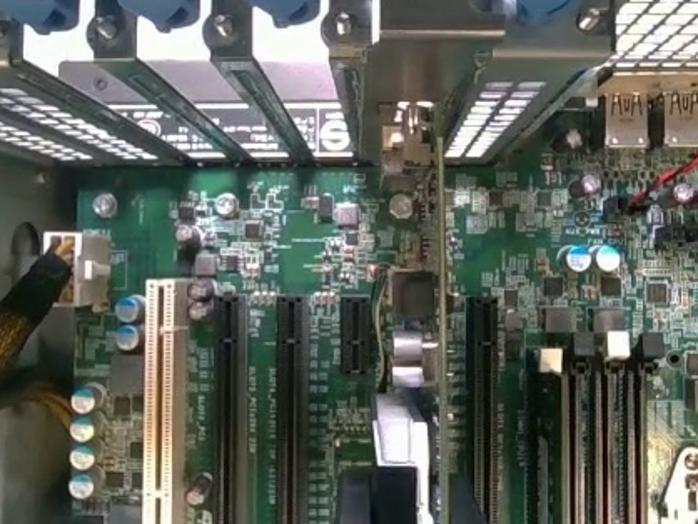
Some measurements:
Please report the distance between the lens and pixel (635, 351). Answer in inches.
It's about 7.9 in away.
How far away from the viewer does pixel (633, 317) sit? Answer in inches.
Looks like 8.4 in.
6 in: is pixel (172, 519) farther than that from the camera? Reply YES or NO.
YES
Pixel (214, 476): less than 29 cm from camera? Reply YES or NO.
YES
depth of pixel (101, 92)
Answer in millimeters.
Depth: 140 mm.
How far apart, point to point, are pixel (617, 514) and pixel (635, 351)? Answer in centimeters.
approx 5.4 cm
